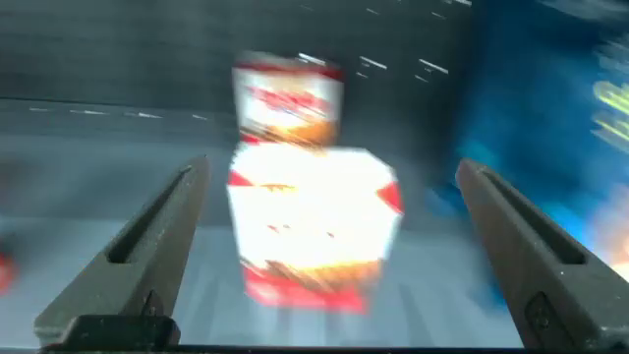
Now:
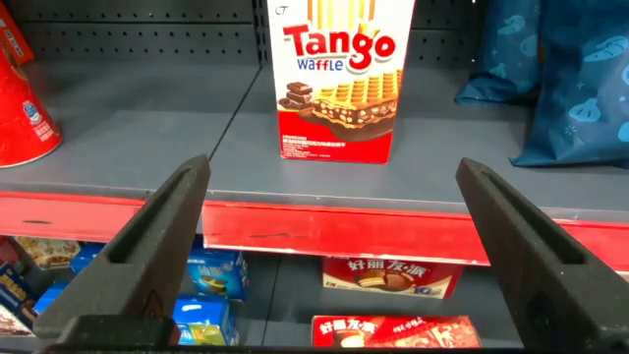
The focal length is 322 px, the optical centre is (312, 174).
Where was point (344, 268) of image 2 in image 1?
hidden
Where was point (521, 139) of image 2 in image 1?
[482, 265]
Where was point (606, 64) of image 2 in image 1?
hidden
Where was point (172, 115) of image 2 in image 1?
hidden
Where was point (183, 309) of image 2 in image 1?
out of view
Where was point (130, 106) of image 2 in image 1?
[93, 215]
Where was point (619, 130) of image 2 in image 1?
hidden
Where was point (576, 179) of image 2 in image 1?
hidden
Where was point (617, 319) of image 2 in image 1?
on the gripper
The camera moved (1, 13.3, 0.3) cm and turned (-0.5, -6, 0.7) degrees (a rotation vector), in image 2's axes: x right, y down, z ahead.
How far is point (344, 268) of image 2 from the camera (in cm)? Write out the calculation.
In image 1: hidden, so can't triangulate
Estimated depth ≈ 63.4 cm
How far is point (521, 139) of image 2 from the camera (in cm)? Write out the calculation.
In image 1: (482, 265)
Lens distortion: small
With the camera's turn undone = (482, 265) rotated by (0.5, 6, -0.7) degrees = (529, 265)
Disparity in y = 265 − 139 = 126 px
Pixels from centre = 265 − 174 = 91 px
Depth = (focal length × move down − pixels from centre × move ahead) / disparity = (322 × 13.3 − 91 × 0.3) / 126 = (4282.6 − 27.3) / 126 = 4255.3 / 126 = 33.8 cm
